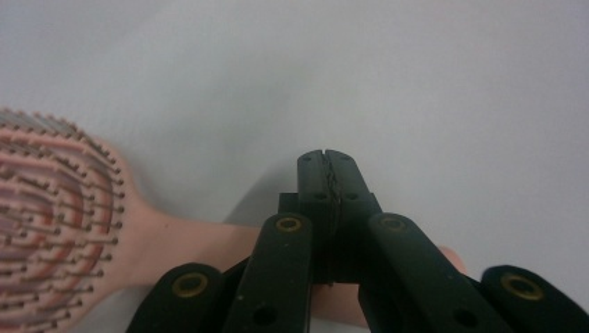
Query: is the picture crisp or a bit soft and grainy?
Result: a bit soft and grainy
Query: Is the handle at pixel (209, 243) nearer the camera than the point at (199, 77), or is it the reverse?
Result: handle at pixel (209, 243)
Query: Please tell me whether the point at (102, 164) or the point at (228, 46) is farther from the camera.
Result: point at (228, 46)
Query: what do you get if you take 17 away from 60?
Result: taking 17 away from 60 leaves 43.
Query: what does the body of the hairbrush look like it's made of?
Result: plastic, by the look of it
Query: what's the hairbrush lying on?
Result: it's lying on a plain whitish surface.
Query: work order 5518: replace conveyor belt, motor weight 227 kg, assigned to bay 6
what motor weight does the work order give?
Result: 227 kg
